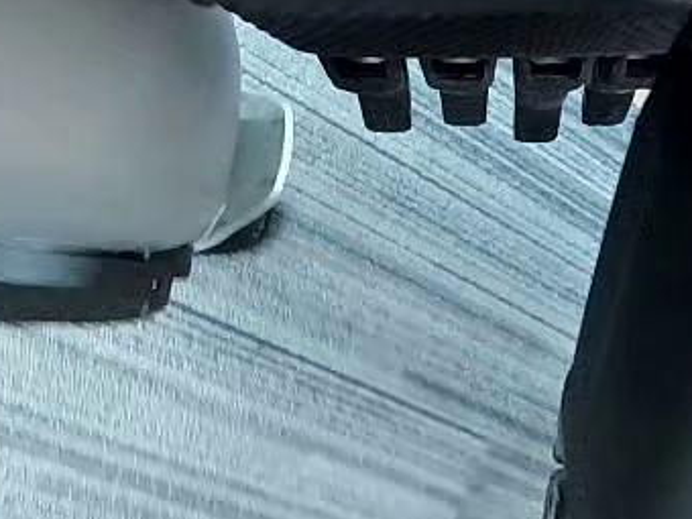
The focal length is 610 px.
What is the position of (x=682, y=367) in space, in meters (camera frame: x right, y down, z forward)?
(0.031, 0.010, 0.051)

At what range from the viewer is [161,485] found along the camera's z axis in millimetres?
500

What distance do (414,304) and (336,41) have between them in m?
0.456

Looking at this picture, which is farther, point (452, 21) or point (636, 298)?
point (452, 21)

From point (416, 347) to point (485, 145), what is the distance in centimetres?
19.4

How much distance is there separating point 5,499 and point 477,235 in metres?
0.393

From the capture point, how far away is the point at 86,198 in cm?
14.5

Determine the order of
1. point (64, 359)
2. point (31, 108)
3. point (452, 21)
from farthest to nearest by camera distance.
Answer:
1. point (64, 359)
2. point (31, 108)
3. point (452, 21)

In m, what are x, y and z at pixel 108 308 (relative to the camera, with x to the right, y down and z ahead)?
(-0.062, 0.013, 0.186)

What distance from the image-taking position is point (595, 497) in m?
0.065

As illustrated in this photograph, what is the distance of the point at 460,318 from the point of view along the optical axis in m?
0.543

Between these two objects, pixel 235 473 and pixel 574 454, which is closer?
pixel 574 454

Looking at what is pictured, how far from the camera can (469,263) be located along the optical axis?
54.5cm

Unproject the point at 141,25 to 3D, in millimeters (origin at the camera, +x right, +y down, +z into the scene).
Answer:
(-38, -45, 128)

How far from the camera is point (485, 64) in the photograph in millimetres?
134

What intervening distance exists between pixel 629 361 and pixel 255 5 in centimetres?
5.5

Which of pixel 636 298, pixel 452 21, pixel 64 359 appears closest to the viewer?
pixel 636 298

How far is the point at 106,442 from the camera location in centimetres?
49.4

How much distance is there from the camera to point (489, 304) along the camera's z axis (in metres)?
0.548

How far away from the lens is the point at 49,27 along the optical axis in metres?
0.114

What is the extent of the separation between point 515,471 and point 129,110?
514 millimetres

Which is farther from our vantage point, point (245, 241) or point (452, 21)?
point (245, 241)
